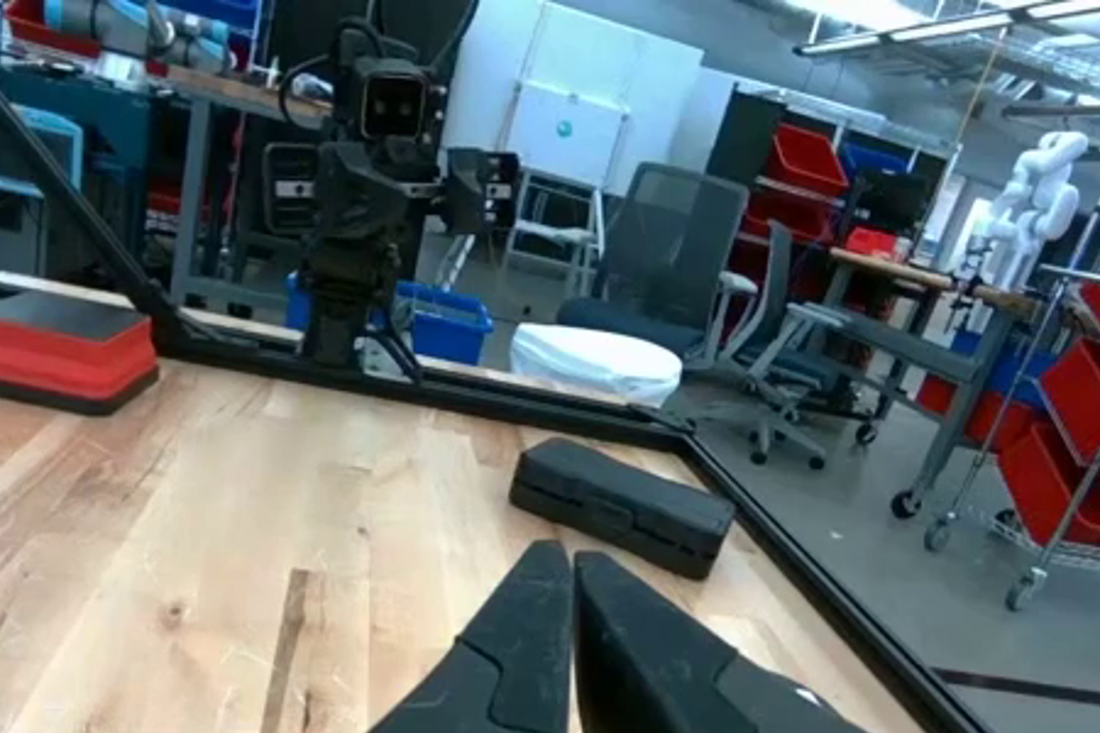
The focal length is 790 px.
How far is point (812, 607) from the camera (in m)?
0.561
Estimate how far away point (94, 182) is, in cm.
229.7
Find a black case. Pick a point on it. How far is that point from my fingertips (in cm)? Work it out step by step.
Where the fingertips would meet: pixel (574, 579), depth ≈ 10.9 cm
Black case: pixel (631, 509), depth ≈ 56.5 cm
Forward = object depth - fingertip depth = 56.5 - 10.9 = 45.6 cm
Right of the fingertips ≈ 8.5 cm
Down from the fingertips ≈ 2.8 cm
Total distance = sqrt(forward^2 + right^2 + down^2) = sqrt(45.6^2 + 8.5^2 + 2.8^2) = 46.5 cm
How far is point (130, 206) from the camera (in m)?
2.327
